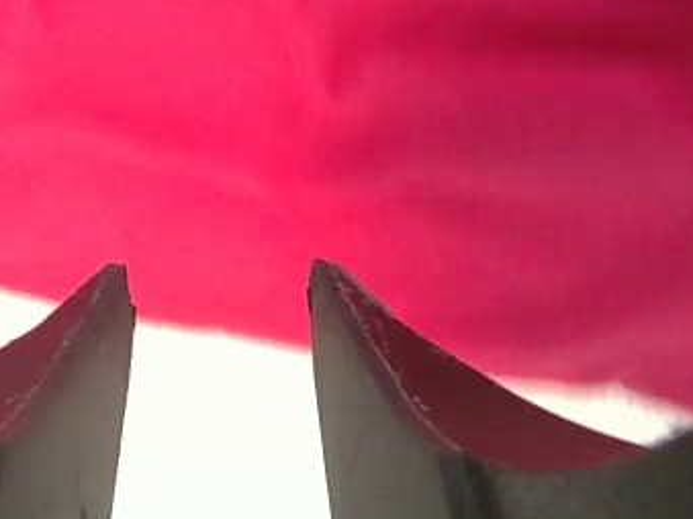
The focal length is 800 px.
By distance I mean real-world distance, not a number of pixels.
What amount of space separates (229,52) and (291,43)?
0.021 metres

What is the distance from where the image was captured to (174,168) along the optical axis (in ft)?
0.811

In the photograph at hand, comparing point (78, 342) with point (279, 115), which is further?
point (279, 115)

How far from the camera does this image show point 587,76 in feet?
0.597

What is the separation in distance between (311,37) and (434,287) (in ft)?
0.242

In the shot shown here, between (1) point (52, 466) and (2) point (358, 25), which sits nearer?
(1) point (52, 466)

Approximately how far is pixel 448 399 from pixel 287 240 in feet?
0.499

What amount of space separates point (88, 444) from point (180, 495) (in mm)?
225

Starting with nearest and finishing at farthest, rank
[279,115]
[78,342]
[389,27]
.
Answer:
[78,342], [389,27], [279,115]

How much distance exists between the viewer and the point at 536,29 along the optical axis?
184 millimetres

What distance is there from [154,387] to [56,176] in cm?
8.7

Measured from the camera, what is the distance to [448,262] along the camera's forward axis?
21.4 cm

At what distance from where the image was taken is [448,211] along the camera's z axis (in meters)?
0.209

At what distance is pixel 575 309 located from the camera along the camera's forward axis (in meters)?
0.203

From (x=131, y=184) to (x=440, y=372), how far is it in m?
0.188

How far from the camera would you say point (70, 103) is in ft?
0.857

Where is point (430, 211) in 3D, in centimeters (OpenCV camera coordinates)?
(2.1, -1.3, 21.1)

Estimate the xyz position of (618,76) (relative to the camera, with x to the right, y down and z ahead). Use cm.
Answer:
(5.8, -4.0, 17.9)

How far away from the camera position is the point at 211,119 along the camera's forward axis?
233 mm

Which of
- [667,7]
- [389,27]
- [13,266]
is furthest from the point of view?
[13,266]

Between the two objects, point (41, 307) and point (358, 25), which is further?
point (41, 307)

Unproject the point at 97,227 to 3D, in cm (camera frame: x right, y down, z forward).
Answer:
(-9.0, -1.1, 27.9)

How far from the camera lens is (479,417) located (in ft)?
0.271
